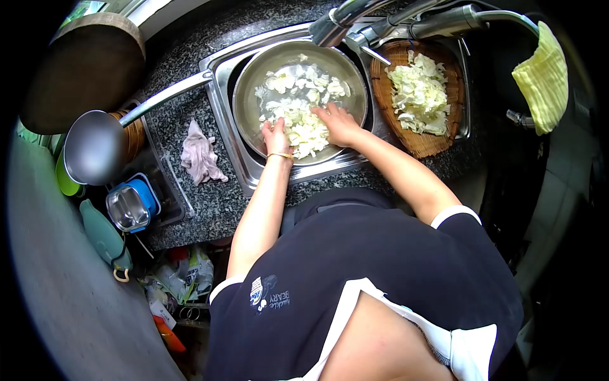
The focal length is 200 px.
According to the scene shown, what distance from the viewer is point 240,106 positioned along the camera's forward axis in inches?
16.76

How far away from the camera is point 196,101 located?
36.3 cm

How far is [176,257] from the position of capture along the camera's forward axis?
1.022 metres

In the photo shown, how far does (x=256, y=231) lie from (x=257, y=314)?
7.40 inches

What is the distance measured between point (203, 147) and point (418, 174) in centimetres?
45.3

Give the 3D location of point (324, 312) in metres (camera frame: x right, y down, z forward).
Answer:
(0.015, 0.109, 0.163)

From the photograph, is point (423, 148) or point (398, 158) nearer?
point (398, 158)

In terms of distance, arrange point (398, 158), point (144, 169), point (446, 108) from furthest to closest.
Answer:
point (144, 169) > point (446, 108) > point (398, 158)

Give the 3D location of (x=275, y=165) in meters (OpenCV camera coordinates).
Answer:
(-0.066, -0.066, 0.390)

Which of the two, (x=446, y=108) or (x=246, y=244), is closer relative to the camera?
(x=246, y=244)

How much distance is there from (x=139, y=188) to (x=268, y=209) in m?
0.364

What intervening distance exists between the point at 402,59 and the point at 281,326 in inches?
22.22

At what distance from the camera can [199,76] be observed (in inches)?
11.87

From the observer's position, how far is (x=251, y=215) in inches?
14.13

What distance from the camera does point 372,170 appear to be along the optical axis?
0.481 m

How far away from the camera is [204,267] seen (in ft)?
3.464

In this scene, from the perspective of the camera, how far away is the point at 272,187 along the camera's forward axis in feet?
1.245

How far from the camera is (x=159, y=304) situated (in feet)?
2.358

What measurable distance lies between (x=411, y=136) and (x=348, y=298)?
44.7cm

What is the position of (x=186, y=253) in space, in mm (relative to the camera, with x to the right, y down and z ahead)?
(-829, 380, 1104)

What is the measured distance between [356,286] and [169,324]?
117.6 centimetres

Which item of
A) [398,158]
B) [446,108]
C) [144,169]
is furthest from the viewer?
[144,169]

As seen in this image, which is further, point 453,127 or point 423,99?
point 453,127
